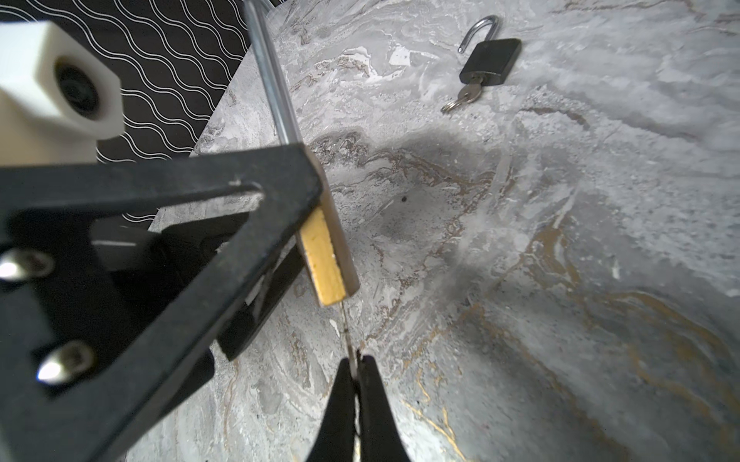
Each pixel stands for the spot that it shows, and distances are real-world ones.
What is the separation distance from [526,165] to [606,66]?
0.068 m

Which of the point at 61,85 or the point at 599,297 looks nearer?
the point at 61,85

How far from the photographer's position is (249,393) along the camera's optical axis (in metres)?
0.213

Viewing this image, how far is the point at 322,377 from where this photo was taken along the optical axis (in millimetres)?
181

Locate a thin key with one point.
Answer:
(347, 332)

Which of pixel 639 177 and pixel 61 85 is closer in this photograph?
pixel 61 85

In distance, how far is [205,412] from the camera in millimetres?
235

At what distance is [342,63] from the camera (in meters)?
0.322

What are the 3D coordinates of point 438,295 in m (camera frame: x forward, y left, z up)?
(0.157, -0.049, -0.040)

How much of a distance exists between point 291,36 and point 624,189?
0.509 meters

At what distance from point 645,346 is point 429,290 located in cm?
9.1

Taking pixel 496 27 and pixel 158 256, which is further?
pixel 496 27

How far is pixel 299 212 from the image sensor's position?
6.8cm

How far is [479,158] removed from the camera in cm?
17.4

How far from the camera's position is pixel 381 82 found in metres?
0.264

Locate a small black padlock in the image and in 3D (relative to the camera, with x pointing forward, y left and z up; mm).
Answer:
(490,61), at (185, -96, 109)

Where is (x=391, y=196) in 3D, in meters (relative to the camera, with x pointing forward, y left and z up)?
(0.204, -0.027, 0.021)

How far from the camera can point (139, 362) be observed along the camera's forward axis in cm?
5.3

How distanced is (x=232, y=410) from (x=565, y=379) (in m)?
0.236
